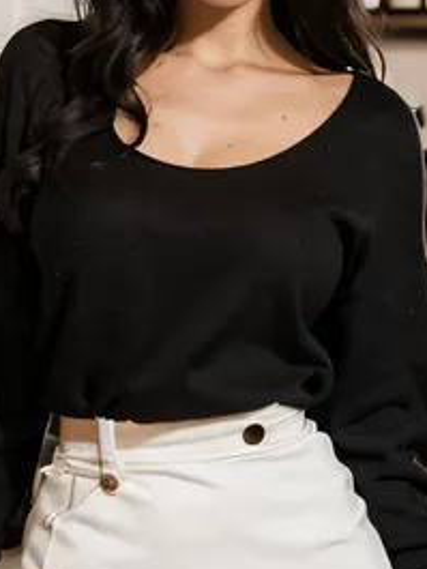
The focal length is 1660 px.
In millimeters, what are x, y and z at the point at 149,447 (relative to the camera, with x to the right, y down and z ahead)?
(-65, 165, 1681)

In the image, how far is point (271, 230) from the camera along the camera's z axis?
5.57 feet

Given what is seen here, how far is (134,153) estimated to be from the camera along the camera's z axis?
5.68 feet

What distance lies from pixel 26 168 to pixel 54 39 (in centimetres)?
17

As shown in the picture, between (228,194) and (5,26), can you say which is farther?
(5,26)

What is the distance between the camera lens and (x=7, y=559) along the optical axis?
234 centimetres

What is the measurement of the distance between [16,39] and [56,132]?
0.15m

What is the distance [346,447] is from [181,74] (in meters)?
0.45

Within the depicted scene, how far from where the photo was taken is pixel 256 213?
1.70 meters

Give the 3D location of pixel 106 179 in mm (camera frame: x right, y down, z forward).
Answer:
(-111, -109, 1712)

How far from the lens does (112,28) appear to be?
1.79 metres

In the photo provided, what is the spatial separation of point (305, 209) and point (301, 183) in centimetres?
3

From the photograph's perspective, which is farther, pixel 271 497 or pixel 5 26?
pixel 5 26

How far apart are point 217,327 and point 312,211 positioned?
0.16 m

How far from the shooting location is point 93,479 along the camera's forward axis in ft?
5.52

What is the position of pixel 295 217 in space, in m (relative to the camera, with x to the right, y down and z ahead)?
(0.08, -0.07, 1.71)

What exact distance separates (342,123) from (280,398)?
306 mm

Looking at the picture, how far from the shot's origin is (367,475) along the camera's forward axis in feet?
6.10

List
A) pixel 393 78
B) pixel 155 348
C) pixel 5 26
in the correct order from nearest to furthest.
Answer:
pixel 155 348 < pixel 5 26 < pixel 393 78

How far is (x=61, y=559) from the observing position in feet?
5.48

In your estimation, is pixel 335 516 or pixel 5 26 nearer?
pixel 335 516

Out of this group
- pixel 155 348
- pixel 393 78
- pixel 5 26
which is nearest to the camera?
pixel 155 348

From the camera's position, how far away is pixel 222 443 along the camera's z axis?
1.69 m
